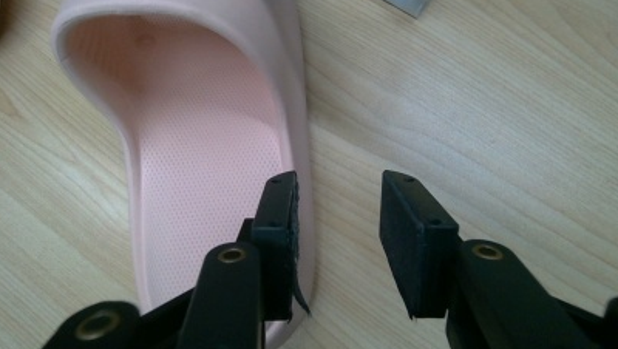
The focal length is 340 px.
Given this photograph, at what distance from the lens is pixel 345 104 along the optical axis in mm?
193

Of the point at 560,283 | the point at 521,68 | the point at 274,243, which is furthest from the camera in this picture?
the point at 521,68

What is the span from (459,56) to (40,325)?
27.8 centimetres

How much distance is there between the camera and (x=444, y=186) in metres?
0.181

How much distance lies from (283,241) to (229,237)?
0.278 ft

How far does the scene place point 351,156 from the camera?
0.187 meters

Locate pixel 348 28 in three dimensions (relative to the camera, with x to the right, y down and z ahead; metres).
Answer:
(0.024, -0.087, 0.200)

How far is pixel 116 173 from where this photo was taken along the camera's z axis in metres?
0.196

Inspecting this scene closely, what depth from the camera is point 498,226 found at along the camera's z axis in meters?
0.175

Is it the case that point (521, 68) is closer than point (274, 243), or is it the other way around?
point (274, 243)

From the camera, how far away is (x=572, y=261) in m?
0.169

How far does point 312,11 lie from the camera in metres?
0.204

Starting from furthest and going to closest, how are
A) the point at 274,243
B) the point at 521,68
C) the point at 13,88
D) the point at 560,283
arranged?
the point at 13,88
the point at 521,68
the point at 560,283
the point at 274,243

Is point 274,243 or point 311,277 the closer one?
point 274,243

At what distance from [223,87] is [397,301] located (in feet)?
0.472

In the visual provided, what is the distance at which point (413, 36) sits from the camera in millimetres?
196

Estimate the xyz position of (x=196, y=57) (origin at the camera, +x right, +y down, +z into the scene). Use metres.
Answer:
(-0.062, -0.064, 0.185)

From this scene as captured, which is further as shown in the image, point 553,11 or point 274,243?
point 553,11

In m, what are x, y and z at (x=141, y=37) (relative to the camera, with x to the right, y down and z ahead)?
(-0.091, -0.074, 0.182)

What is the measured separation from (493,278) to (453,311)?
1.5cm

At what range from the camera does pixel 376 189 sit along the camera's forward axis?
0.601 ft

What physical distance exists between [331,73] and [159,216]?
121mm
